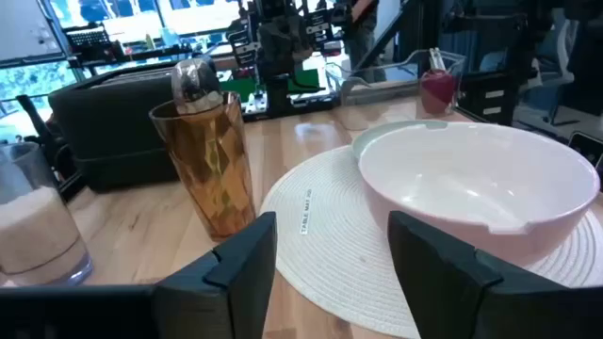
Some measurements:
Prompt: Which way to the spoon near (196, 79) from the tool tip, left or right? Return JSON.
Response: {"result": "left"}

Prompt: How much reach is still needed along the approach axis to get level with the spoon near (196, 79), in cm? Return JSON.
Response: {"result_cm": 19.2}

